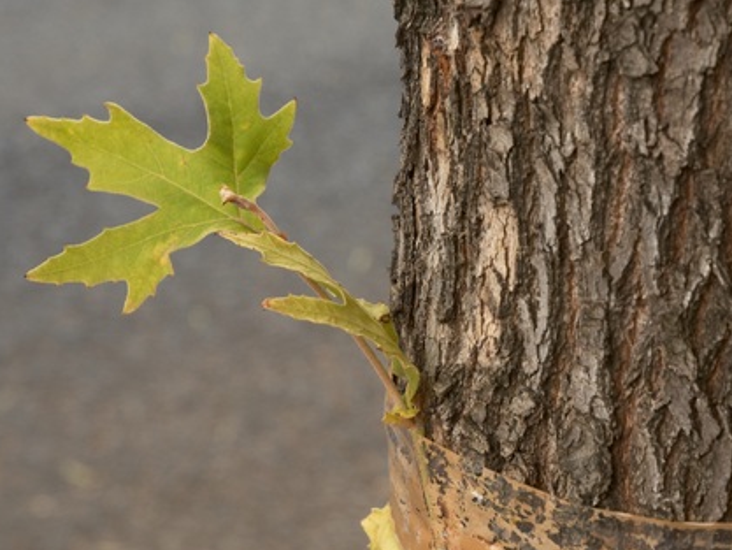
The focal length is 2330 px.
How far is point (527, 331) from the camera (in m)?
0.735
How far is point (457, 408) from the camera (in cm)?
75.8
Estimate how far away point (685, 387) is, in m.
0.719
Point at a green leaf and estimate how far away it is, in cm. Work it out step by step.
Pixel: (165, 180)
Edge pixels: (39, 282), (292, 102)
Apparent size = √((292 - 39)² + (282 - 102)²) = 310 px
Real size ≈ 10.3 cm
Depth = focal length · real size / apparent size = 2330 · 10.3 / 310 = 77.4 cm
